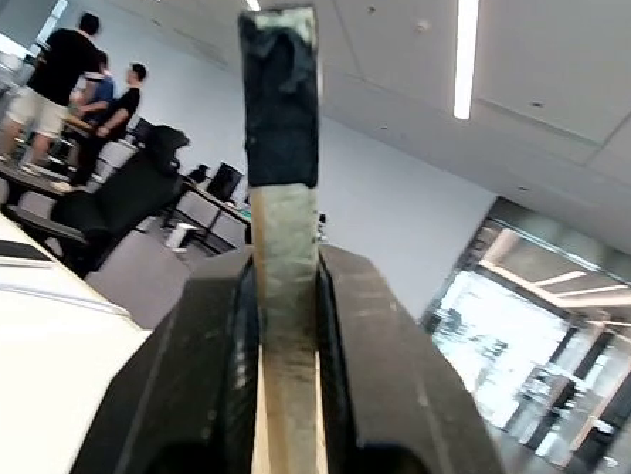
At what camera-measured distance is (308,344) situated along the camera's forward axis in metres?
0.085

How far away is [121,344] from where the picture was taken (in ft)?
2.095

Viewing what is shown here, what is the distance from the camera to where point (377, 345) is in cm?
6.3

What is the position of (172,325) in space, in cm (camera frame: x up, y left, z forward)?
(-1.4, 2.3, 6.8)

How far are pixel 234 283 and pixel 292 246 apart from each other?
0.042ft

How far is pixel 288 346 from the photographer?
0.280 feet

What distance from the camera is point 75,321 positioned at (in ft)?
2.039

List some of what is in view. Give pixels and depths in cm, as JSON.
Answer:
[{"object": "black-tipped wooden leg", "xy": [282, 98], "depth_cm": 7.0}]

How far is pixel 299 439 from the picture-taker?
9.3 centimetres

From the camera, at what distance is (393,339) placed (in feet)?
0.211

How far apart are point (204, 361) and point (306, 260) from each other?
2.8 cm

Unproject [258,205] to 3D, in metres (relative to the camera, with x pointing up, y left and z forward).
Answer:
(0.006, 0.010, 0.076)

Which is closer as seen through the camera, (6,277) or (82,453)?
(82,453)

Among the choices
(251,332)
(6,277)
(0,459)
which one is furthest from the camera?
(6,277)

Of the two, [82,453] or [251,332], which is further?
[251,332]

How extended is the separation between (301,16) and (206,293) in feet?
0.163

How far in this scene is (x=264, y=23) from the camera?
0.225 feet

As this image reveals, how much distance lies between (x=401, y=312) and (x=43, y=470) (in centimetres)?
43.4
